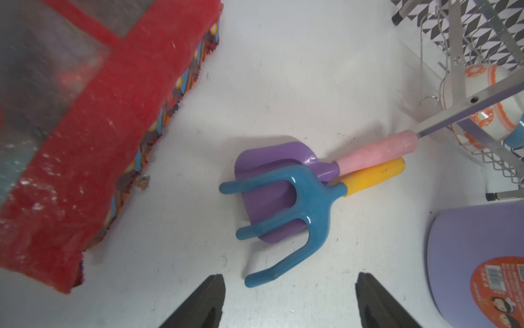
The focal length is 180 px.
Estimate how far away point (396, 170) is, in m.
0.225
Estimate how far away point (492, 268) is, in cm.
19.1
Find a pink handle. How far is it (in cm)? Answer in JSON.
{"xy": [395, 146], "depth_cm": 20.8}
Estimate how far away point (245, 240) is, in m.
0.153
